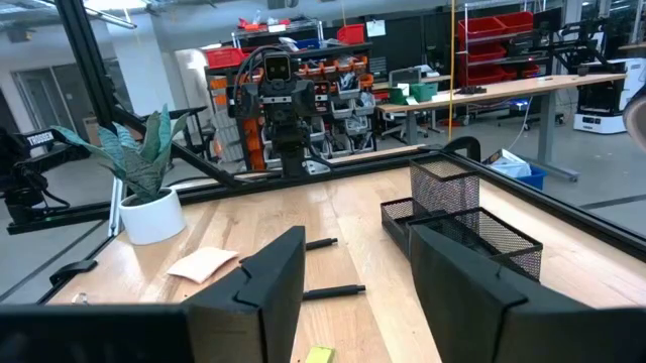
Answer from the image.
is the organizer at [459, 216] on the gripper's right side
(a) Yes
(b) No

(a) Yes

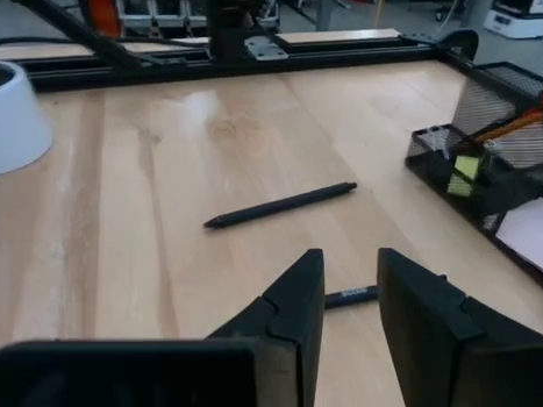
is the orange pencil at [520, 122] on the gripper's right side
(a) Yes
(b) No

(a) Yes

